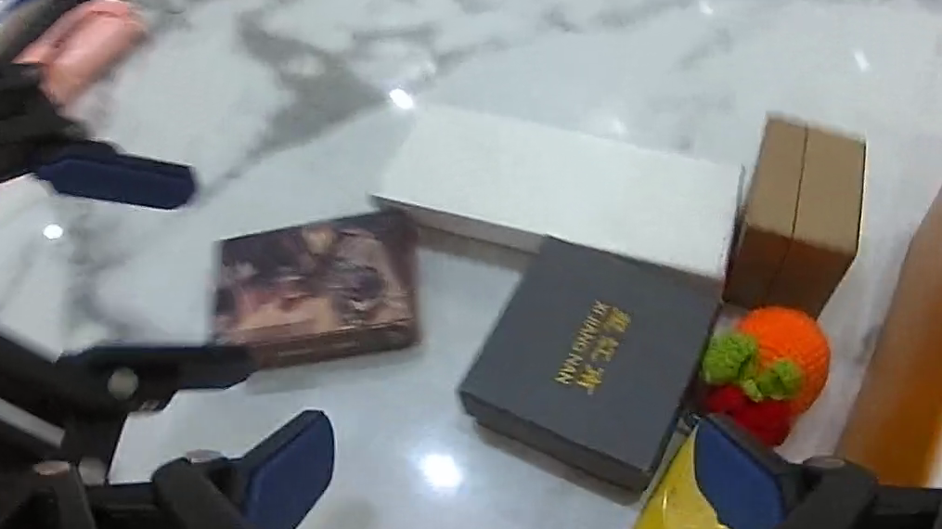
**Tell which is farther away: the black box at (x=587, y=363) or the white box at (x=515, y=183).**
The white box

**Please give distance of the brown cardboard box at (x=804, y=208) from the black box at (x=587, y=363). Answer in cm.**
9.4 centimetres

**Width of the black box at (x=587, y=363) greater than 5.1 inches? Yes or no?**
No

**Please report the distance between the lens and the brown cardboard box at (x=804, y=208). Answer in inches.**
9.1 inches

